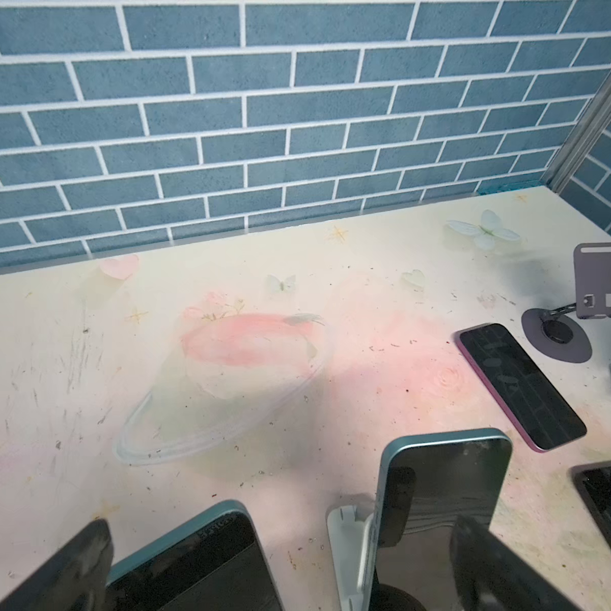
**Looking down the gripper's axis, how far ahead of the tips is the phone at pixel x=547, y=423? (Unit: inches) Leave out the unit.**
8.9

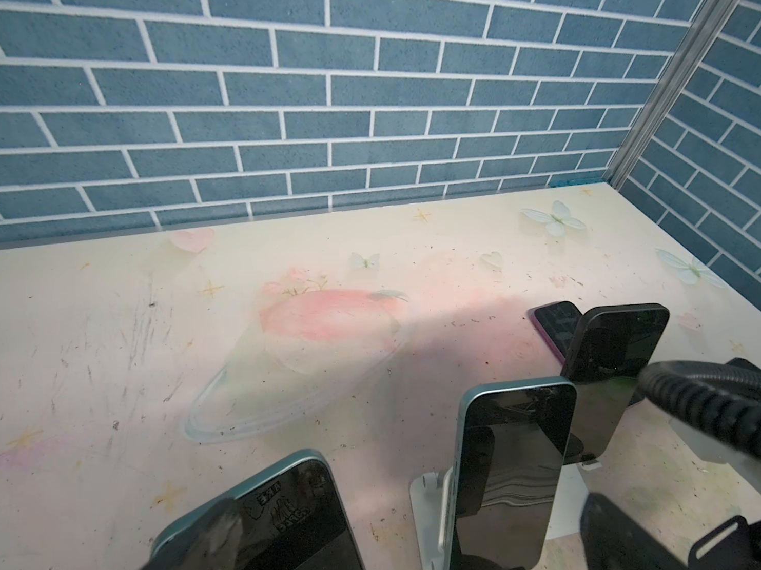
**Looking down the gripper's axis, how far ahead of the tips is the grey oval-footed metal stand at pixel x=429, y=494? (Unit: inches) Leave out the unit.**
5.7

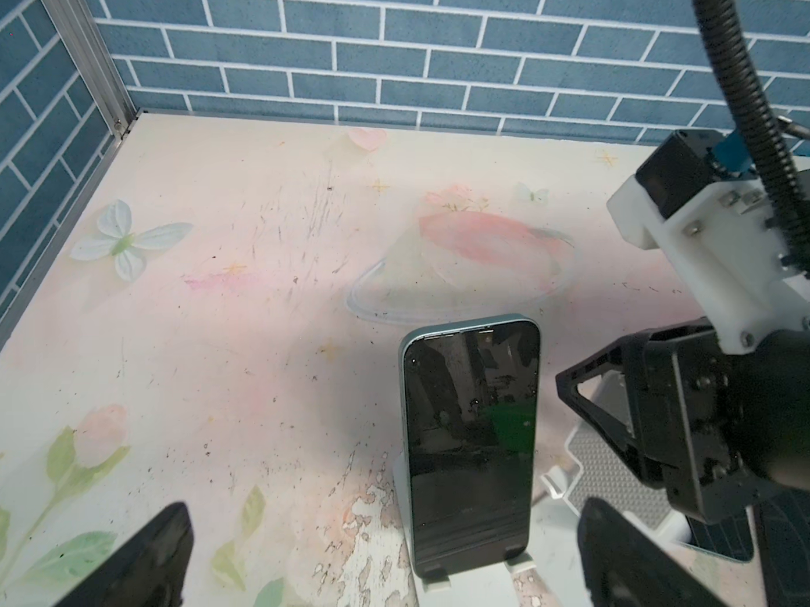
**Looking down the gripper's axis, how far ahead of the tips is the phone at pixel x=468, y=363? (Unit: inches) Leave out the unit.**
3.6

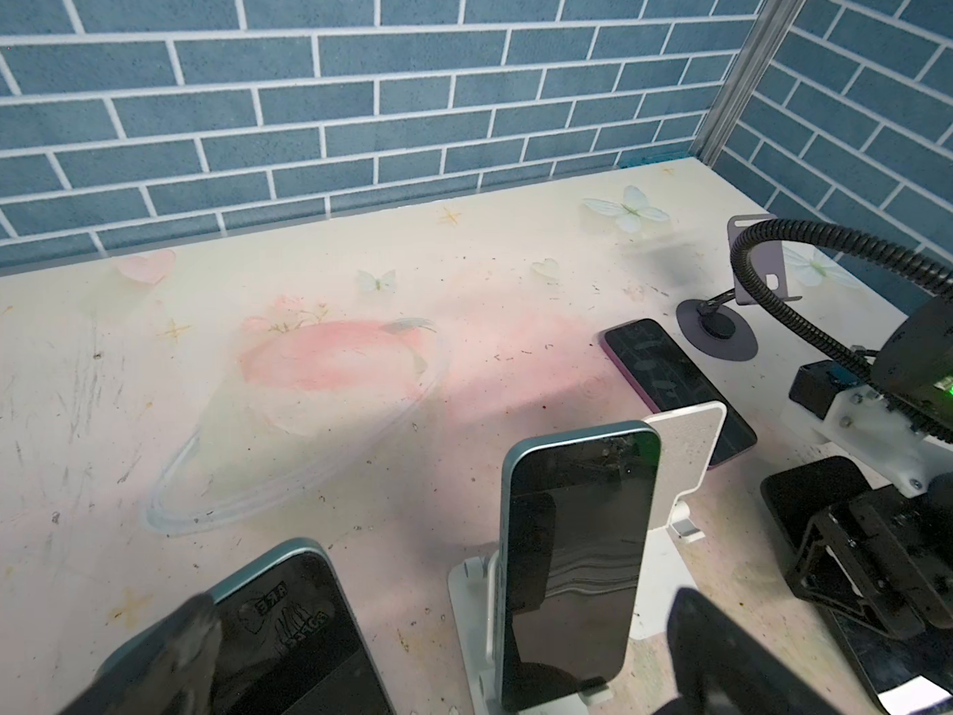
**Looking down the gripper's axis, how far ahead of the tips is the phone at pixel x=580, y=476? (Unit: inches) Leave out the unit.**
3.3

